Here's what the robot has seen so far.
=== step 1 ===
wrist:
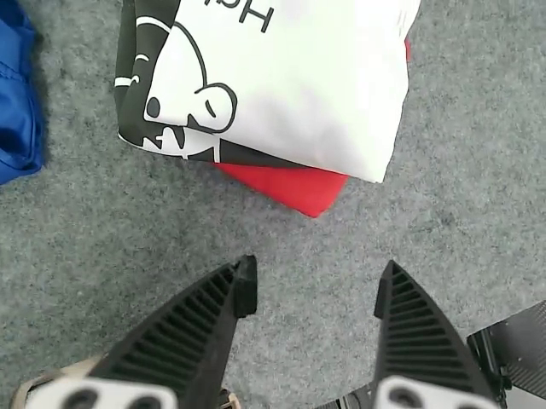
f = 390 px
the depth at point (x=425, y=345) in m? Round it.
0.09 meters.
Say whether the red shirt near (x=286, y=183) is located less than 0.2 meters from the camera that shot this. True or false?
False.
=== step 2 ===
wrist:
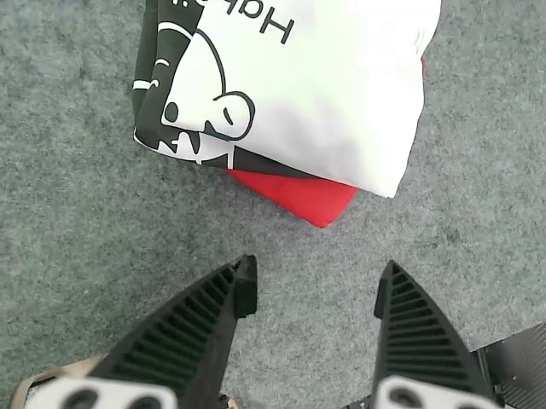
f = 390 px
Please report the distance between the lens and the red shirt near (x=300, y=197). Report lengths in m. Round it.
0.26 meters.
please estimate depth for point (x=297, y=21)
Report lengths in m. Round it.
0.23 meters.
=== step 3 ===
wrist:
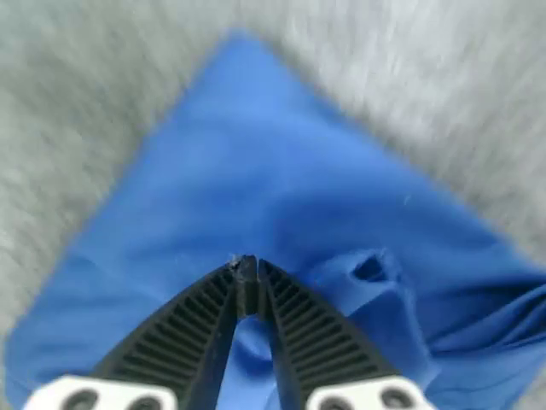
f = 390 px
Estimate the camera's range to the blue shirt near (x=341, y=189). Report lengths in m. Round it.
0.15 meters.
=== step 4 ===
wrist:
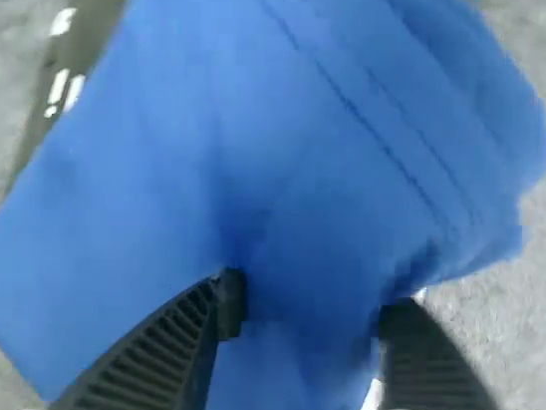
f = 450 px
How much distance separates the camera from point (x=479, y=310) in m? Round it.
0.26 meters.
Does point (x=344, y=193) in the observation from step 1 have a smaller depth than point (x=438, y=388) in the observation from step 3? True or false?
False.
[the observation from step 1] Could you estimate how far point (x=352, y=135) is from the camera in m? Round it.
0.20 meters.
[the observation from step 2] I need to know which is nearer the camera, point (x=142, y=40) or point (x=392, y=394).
Point (x=392, y=394).
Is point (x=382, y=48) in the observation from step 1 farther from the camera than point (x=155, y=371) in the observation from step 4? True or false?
True.
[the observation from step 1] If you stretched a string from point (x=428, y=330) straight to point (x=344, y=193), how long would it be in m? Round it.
0.20 meters.
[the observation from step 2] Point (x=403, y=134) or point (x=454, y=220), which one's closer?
Point (x=403, y=134).
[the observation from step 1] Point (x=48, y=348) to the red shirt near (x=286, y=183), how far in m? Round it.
0.18 meters.
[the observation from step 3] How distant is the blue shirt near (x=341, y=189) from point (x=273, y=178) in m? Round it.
0.03 meters.
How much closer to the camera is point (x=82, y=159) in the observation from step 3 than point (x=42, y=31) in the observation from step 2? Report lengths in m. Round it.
0.09 meters.
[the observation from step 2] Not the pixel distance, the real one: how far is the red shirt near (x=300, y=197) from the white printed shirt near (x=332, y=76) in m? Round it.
0.08 meters.
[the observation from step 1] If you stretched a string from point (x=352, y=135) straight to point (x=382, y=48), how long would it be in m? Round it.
0.05 meters.
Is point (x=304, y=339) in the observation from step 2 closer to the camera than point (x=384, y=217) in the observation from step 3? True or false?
False.
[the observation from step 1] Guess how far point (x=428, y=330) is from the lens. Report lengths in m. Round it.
0.10 meters.
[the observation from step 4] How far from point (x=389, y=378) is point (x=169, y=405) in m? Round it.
0.04 meters.
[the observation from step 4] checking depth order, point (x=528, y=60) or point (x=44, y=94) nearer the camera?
Point (x=44, y=94).
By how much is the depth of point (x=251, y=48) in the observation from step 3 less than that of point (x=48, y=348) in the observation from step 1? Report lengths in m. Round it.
0.10 meters.
